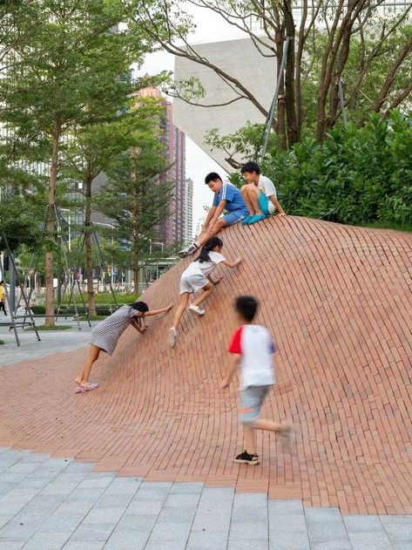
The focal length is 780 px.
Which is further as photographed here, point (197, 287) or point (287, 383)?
point (197, 287)

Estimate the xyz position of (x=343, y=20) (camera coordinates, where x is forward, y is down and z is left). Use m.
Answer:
(17.50, -5.67, -3.07)

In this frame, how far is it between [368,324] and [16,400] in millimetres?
4656

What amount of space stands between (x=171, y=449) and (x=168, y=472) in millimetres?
789

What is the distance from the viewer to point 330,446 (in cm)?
687

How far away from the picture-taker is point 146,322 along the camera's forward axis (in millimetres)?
11250

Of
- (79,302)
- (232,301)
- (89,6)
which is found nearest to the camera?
(232,301)

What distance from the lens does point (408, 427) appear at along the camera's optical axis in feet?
22.9

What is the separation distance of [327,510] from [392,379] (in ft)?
9.00

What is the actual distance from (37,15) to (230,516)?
15.9 metres

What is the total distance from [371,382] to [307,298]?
5.71 ft

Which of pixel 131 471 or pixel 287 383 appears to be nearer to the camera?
pixel 131 471

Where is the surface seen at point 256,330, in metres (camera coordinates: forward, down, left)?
(6.09, 0.43, -0.39)

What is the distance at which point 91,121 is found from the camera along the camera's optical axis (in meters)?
27.2

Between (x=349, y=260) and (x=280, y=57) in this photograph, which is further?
(x=280, y=57)

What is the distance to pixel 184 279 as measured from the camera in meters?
10.2

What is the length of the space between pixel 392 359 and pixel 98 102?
830 inches

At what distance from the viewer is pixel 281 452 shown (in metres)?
6.73

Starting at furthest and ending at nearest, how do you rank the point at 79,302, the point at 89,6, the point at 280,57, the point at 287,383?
the point at 79,302 → the point at 89,6 → the point at 280,57 → the point at 287,383

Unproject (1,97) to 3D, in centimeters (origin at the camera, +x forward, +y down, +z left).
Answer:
(1872, -424, 488)

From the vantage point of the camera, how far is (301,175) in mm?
12984

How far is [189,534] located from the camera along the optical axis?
465 cm

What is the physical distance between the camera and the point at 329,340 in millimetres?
8406
